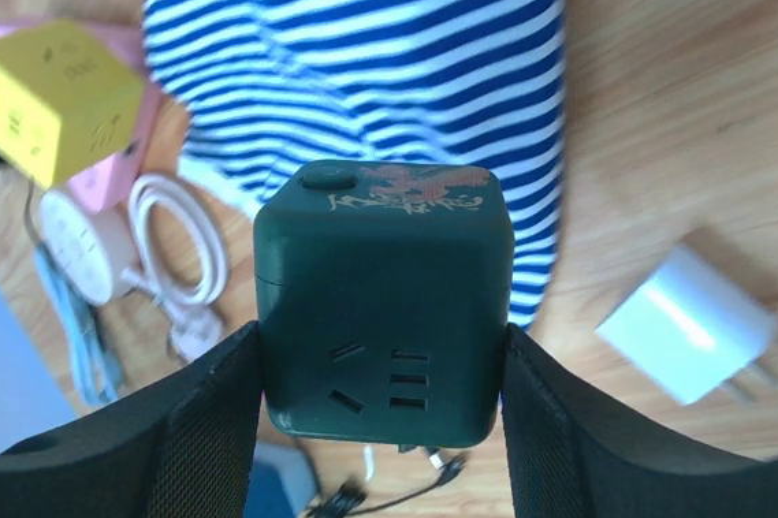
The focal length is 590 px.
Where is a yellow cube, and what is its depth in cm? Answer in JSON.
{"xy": [52, 88], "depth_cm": 29.7}
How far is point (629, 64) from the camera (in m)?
0.20
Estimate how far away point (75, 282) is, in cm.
51.0
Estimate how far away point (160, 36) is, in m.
0.30
